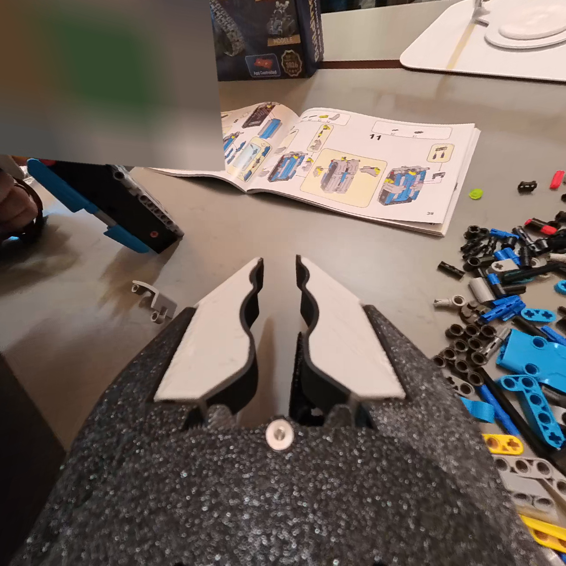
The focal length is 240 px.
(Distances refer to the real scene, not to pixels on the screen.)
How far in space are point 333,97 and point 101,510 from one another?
38.5cm

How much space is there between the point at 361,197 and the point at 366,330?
162mm

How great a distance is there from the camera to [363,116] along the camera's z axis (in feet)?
0.83

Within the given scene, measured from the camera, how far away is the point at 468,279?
0.16 meters

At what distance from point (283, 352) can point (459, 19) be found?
0.47 m

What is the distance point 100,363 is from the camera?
0.20 m

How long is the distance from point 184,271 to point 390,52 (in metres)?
0.39

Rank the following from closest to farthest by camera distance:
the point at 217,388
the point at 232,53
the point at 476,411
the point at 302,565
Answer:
the point at 302,565 → the point at 217,388 → the point at 476,411 → the point at 232,53

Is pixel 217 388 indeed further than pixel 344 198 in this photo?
No

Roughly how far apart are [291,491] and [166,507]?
0.072 feet

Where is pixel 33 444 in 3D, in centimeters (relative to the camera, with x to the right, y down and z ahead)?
(-17.4, 11.3, 16.6)

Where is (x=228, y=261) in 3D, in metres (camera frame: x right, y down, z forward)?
(-0.050, -0.020, 0.218)

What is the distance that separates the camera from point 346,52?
0.34 metres

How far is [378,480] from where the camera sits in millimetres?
45

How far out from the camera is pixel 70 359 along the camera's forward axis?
0.683 ft

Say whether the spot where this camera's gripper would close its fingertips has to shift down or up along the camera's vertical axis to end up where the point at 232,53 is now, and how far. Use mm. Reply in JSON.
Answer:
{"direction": "up", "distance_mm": 320}

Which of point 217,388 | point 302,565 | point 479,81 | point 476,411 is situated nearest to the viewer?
point 302,565

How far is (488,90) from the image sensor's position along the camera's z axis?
0.781 ft

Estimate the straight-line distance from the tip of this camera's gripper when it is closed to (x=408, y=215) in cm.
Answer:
11.2

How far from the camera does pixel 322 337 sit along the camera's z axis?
0.263ft

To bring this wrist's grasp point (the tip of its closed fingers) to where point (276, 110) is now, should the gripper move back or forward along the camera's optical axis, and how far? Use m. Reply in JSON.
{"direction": "forward", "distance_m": 0.130}

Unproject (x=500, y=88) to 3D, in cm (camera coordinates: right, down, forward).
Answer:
(21.5, -19.3, 23.5)

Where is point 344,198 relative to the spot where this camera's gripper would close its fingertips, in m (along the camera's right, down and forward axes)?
(0.056, -0.060, 0.061)

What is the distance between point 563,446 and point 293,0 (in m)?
0.44

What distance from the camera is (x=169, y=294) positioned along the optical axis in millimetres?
216

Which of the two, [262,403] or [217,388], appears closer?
[217,388]

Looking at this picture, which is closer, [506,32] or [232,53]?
[506,32]
